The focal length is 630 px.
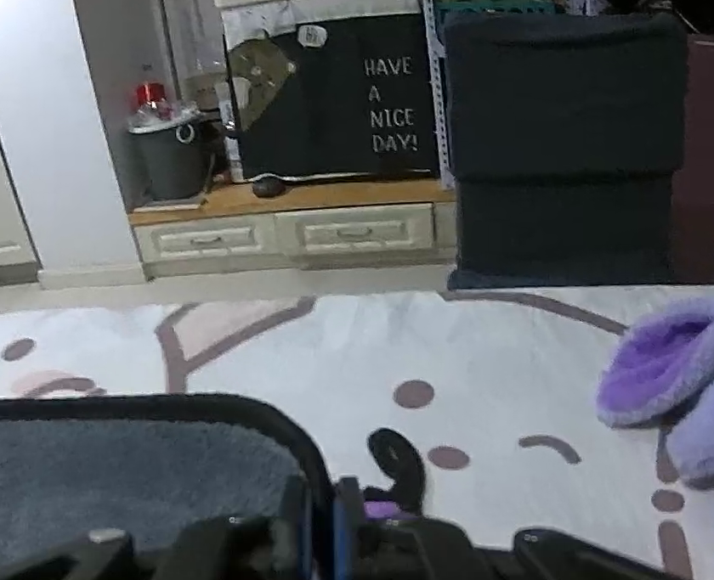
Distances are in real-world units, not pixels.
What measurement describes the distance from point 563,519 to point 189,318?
0.833 ft

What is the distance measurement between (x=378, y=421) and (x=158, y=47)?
7.273 ft

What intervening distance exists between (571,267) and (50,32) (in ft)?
5.441

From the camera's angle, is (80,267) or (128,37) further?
(80,267)

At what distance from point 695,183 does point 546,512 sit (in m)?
1.499

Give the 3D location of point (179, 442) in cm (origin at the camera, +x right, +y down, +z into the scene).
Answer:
(-4.8, 4.1, 16.4)

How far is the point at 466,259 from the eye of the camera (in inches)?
40.57

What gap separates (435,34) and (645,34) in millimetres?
897

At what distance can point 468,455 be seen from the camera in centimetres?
25.9

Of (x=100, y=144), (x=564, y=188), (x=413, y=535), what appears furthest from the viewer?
(x=100, y=144)

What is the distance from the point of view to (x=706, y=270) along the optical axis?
5.159 ft

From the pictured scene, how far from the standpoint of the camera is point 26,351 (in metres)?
0.373

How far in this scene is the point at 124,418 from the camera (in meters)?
0.170

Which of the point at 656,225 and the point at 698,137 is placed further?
the point at 698,137

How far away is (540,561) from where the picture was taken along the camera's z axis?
78mm

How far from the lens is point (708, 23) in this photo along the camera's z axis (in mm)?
1449

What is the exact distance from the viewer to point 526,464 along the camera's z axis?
25.1cm

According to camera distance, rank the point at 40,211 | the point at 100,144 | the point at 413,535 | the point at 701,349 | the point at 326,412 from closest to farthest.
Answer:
the point at 413,535 < the point at 701,349 < the point at 326,412 < the point at 100,144 < the point at 40,211

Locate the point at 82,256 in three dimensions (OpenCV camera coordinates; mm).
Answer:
(-975, -135, 2105)

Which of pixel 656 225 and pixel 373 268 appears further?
pixel 373 268

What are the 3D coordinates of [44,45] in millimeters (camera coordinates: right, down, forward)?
(-963, -792, 1711)

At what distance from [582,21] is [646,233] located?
363 millimetres

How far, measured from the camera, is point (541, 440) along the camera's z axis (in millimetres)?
261
